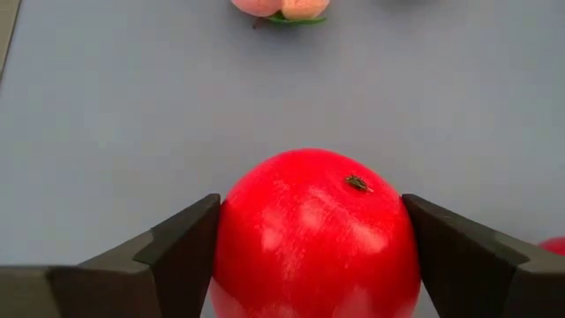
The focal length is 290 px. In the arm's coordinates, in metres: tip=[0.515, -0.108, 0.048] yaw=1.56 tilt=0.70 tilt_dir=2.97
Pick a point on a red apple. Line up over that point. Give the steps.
Red apple: pixel (313, 233)
Going straight down, the gripper lands at: (311, 211)
Offset right in the image ≈ -0.006 m
Offset up in the image ≈ -0.011 m
Image right, in the arm's axes = (cos(yaw), sin(yaw)) = (cos(1.56), sin(1.56)) = (0.011, 1.000)
Image up, in the arm's axes = (-sin(yaw), cos(yaw)) = (-1.000, 0.011)
Move = offset right · image right + offset up · image up = -0.006 · (0.011, 1.000) + (-0.011) · (-1.000, 0.011) = (0.011, -0.006) m
Goal = tip + move = (0.515, -0.108) + (0.011, -0.006) = (0.526, -0.114) m
Length of the move = √(0.011² + (-0.006)²) = 0.013 m
Lined up before the move (within 0.02 m)? 0.013 < 0.02, so yes
